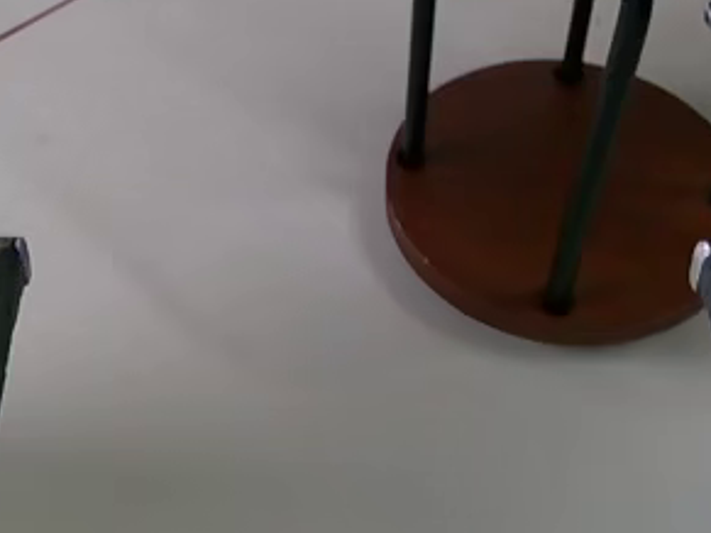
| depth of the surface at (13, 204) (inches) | 10.9 |
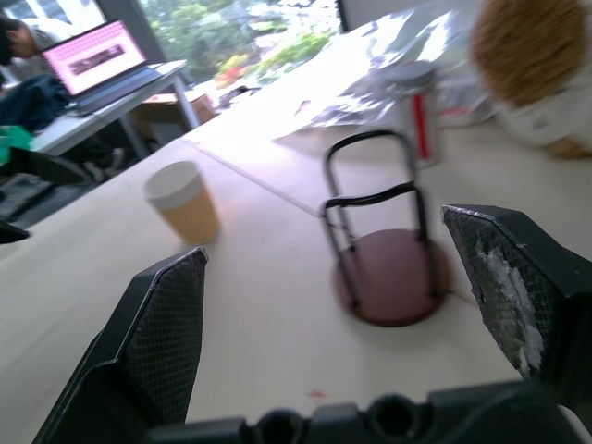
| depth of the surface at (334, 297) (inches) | 12.3 |
